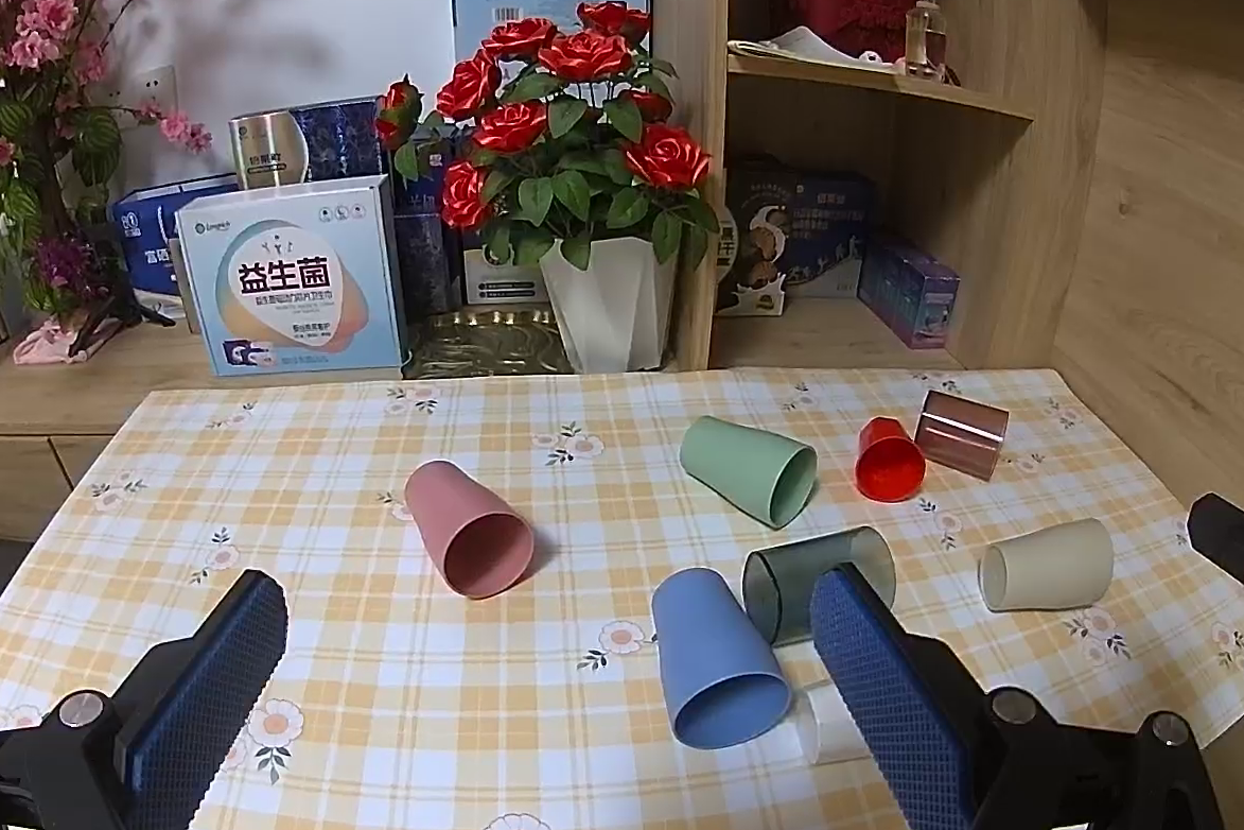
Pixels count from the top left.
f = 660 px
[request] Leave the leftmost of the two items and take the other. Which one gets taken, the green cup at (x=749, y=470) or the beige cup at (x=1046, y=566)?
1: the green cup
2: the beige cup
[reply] 2
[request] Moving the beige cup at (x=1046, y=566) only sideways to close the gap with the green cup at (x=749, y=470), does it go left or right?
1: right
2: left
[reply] 2
